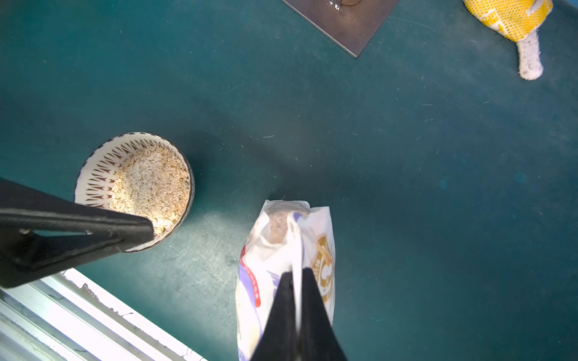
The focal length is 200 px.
How big is the gap between the gripper tips and the breakfast bowl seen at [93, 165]? A rough figure will do. Reply in plain English.
Answer: About 10 inches straight-line.
